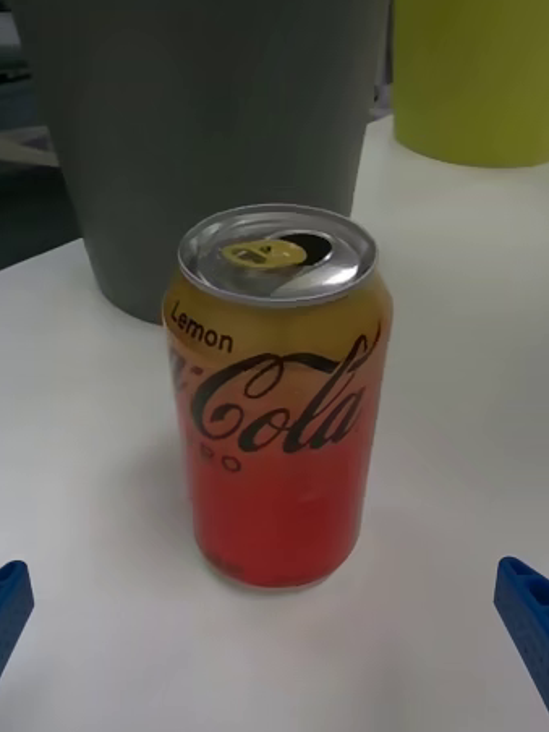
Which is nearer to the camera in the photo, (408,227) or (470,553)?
(470,553)

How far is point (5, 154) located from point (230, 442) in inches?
98.40

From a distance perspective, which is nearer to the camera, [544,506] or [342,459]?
[342,459]

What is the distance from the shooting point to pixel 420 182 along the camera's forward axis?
0.520 m

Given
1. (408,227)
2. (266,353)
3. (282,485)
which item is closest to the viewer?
(266,353)

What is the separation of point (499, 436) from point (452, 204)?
24.9cm

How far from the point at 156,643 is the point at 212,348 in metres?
0.115

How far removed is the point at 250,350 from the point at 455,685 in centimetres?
13.4

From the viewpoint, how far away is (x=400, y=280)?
1.315ft

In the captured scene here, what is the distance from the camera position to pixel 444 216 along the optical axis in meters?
0.473

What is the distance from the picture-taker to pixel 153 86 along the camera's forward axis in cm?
27.0

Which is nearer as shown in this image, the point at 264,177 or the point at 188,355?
the point at 188,355

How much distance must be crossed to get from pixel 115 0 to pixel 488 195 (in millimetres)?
342

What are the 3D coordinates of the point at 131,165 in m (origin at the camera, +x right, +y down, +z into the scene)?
(-0.066, -0.093, 0.299)

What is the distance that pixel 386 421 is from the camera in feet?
0.987

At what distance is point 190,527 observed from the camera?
252 millimetres

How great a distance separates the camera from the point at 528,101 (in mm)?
507

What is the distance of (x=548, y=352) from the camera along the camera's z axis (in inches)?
13.59

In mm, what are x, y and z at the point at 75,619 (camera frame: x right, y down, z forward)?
(-71, 90, 221)

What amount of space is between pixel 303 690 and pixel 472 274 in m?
0.288

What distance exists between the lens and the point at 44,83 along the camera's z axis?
0.295 m

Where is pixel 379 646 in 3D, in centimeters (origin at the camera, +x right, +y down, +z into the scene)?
(3.6, 9.6, 21.4)

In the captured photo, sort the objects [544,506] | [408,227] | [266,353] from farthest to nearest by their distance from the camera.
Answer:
[408,227] > [544,506] > [266,353]
